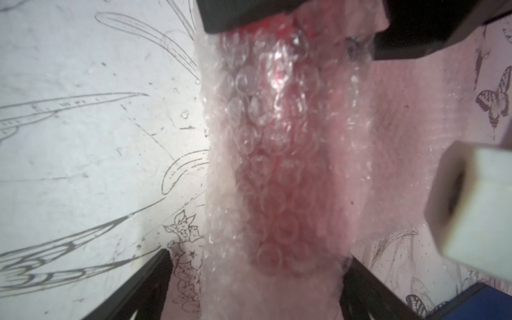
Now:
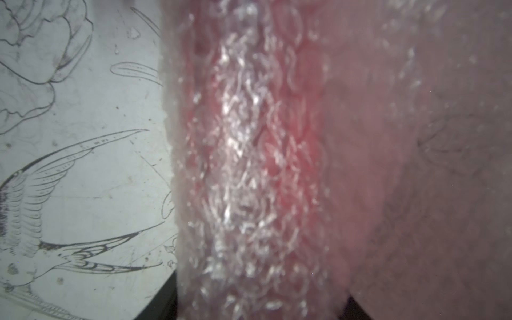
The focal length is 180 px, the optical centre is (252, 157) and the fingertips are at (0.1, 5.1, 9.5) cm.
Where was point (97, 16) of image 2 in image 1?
out of view
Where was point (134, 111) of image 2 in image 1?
[128, 71]
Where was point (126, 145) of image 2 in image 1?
[115, 110]
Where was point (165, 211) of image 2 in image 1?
[166, 186]
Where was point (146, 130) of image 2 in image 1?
[144, 94]
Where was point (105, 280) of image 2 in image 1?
[68, 292]
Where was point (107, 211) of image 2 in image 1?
[78, 194]
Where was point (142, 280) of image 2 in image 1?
[131, 274]
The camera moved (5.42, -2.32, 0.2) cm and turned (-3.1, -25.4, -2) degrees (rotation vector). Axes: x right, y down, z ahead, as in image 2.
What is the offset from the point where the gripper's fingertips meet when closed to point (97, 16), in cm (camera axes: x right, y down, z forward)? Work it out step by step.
Same point in image 1: out of view, so can't triangulate
Depth by eye ≈ 10.5 cm
Right of the camera ≈ -9.1 cm
Down from the camera ≈ -7.7 cm
Offset = (right, down, depth) − fingertips = (-9.1, -7.7, 10.5) − (0.1, 5.1, 9.5) = (-9.2, -12.8, 1.0) cm
Would closing now pinch that exact spot? no
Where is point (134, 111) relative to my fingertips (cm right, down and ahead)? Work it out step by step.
Same point in image 1: (128, 71)
Lens distortion: small
Corrected for the turn = (128, 71) rotated by (3.1, 25.4, 2) degrees = (224, 72)
Disparity in x = 224 − 134 = 90 px
Pixels from centre = 224 − 252 = -28 px
Depth = (focal length × move right − pixels from centre × move ahead) ÷ disparity = (180 × 5.42 − (-28) × 0.2) ÷ 90 = (975.6 − (-5.6)) ÷ 90 = 981.2 ÷ 90 = 10.9 cm
Right of the camera ≈ -7.2 cm
Down from the camera ≈ -2.6 cm
Offset = (right, down, depth) − fingertips = (-7.2, -2.6, 10.9) − (0.1, 5.1, 9.5) = (-7.3, -7.7, 1.4) cm
Would closing now pinch that exact spot? no
